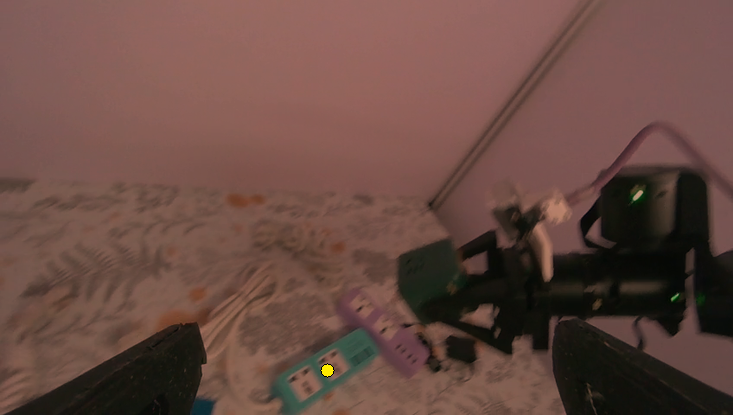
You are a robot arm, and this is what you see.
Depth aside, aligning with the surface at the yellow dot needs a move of 5.9 centimeters to the left and 32.9 centimeters down.
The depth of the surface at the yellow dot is 48.8 centimeters.
